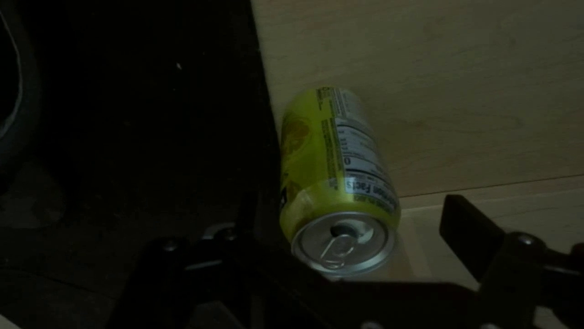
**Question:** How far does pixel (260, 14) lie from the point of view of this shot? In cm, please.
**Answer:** 21.7 centimetres

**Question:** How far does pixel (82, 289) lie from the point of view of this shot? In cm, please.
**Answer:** 40.3 centimetres

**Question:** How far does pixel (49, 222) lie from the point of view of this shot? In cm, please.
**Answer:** 31.4 centimetres

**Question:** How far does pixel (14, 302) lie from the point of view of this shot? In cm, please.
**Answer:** 42.9 centimetres

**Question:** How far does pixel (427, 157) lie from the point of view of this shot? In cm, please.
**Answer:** 28.9 centimetres

